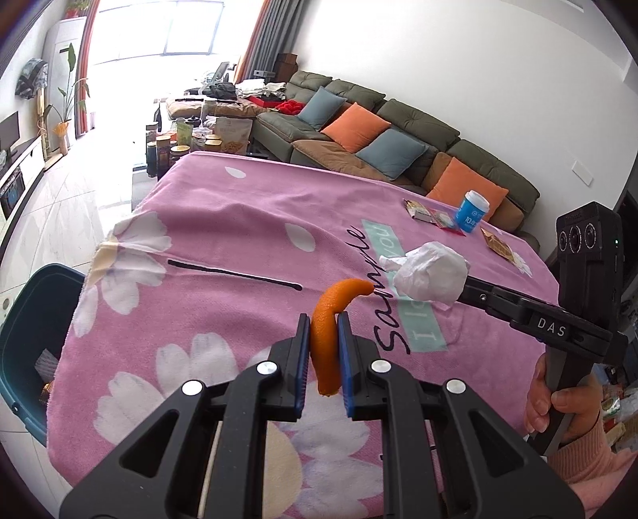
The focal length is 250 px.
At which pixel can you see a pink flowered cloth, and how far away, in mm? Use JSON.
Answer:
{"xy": [239, 224], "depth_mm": 233}

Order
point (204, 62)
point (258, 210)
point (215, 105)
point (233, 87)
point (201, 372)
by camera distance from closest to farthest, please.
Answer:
point (201, 372) < point (258, 210) < point (215, 105) < point (233, 87) < point (204, 62)

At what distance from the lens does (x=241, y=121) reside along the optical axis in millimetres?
928

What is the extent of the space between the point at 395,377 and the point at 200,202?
9.51 inches

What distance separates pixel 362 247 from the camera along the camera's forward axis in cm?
28.5

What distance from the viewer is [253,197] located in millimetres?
290

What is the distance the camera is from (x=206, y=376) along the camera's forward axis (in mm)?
131

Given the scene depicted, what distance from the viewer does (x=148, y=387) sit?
108 millimetres

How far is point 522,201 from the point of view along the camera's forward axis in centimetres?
113.6

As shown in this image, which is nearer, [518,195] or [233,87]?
[518,195]

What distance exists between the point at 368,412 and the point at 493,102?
2.061m

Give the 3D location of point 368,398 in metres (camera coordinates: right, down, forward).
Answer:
(0.015, 0.044, 0.067)

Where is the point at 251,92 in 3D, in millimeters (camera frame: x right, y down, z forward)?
(-801, -1913, 2280)

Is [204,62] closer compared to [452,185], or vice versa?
[452,185]

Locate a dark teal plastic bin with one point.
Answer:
(28, 319)

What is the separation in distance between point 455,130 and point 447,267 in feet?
6.007

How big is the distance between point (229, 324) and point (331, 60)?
3218mm

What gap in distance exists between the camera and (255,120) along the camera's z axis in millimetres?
2024

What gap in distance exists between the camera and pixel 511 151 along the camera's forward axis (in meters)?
1.214

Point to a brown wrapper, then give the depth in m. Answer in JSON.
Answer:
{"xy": [499, 246], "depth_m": 0.437}
